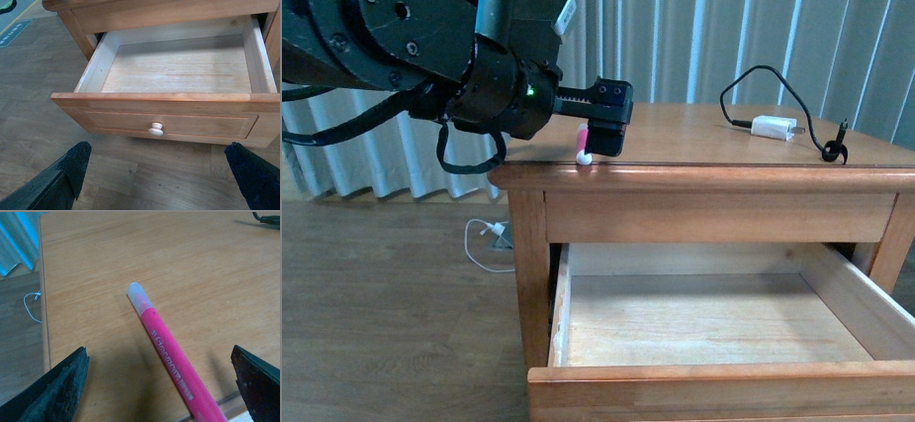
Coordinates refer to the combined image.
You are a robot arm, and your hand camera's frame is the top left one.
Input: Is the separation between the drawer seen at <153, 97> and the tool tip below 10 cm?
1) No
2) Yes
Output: 1) No
